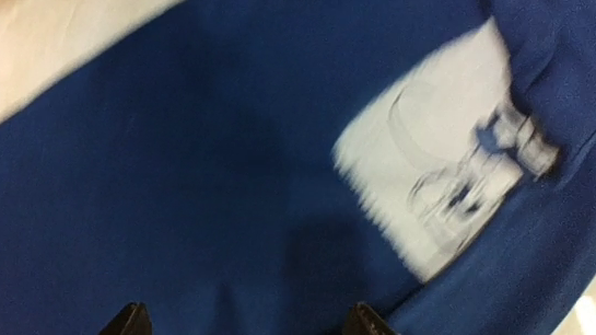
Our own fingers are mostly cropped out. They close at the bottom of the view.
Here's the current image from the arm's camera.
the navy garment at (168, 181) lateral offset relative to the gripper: left 4.1 centimeters
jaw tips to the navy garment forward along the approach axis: 10.2 centimeters
